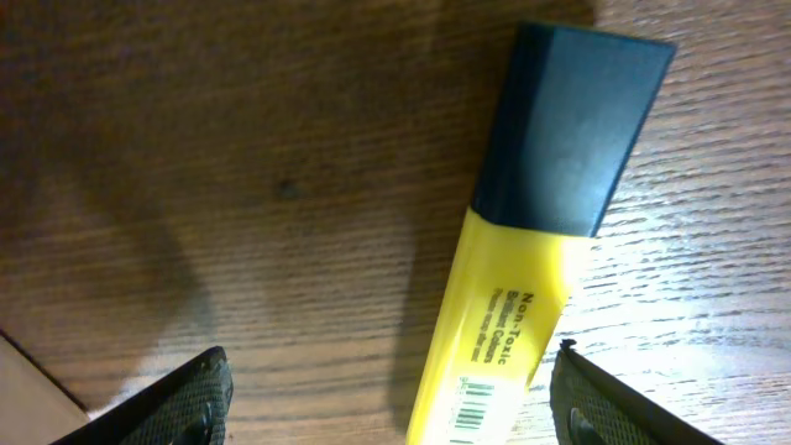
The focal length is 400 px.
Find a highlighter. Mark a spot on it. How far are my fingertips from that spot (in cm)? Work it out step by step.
Where the fingertips would meet: pixel (391, 368), depth ≈ 9.5 cm
Highlighter: pixel (586, 74), depth ≈ 6.2 cm
Forward = object depth - fingertip depth = 6.2 - 9.5 = -3.3 cm
Right of the fingertips ≈ 3.1 cm
Down from the fingertips ≈ -5.8 cm
Distance = sqrt(forward^2 + right^2 + down^2) = sqrt((-3.3)^2 + 3.1^2 + (-5.8)^2) = 7.4 cm
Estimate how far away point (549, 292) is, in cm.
7.9
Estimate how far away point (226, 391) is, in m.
0.09
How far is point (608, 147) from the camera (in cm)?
6.7
